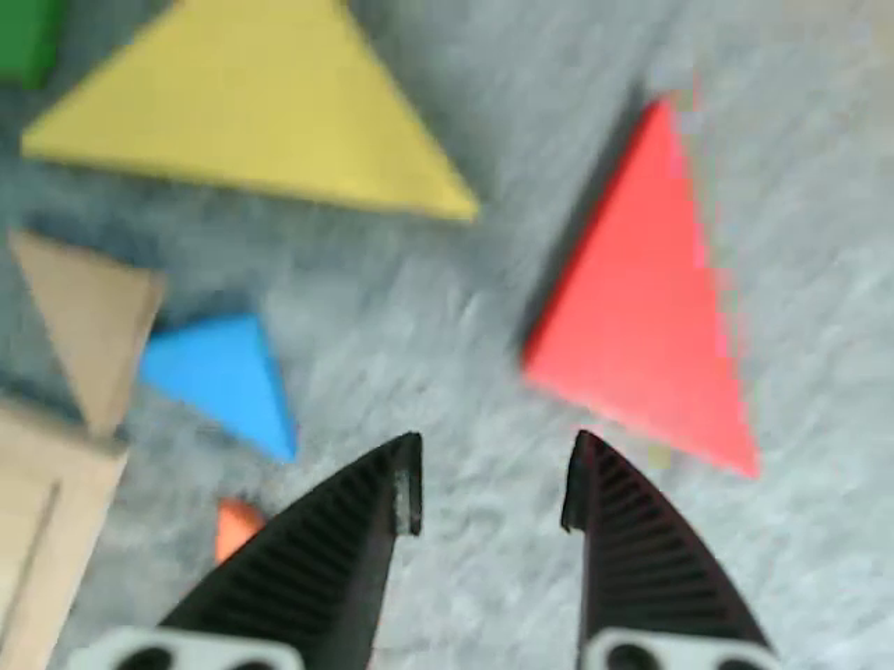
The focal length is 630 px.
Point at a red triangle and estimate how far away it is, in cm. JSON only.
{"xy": [643, 314], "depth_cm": 15.3}
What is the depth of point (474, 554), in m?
0.169
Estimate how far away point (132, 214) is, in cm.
14.4
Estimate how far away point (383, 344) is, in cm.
15.5
